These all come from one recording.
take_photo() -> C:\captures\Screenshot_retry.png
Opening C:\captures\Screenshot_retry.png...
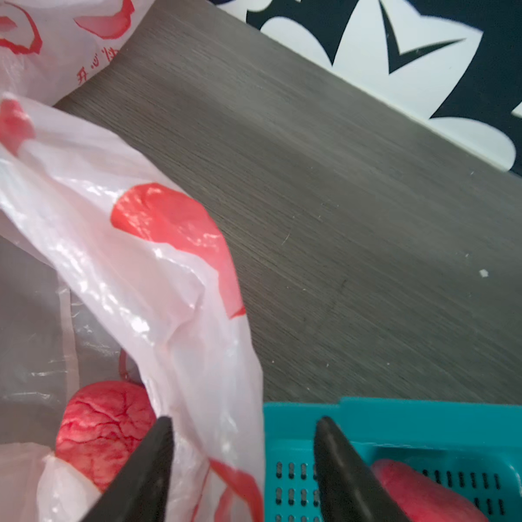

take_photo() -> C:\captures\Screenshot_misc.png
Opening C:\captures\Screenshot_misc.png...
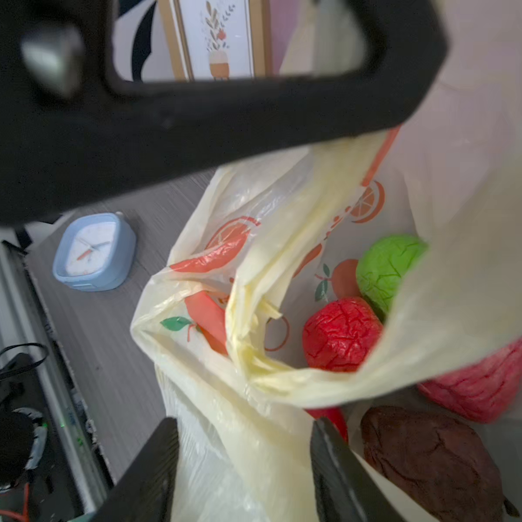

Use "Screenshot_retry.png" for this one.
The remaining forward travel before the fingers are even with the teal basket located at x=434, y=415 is 2.8 cm.
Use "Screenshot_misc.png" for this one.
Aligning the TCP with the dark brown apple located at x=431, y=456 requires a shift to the right.
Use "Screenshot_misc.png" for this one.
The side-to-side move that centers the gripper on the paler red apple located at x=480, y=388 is 14.2 cm right.
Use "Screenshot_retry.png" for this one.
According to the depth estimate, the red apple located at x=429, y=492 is 16.9 cm from the camera.
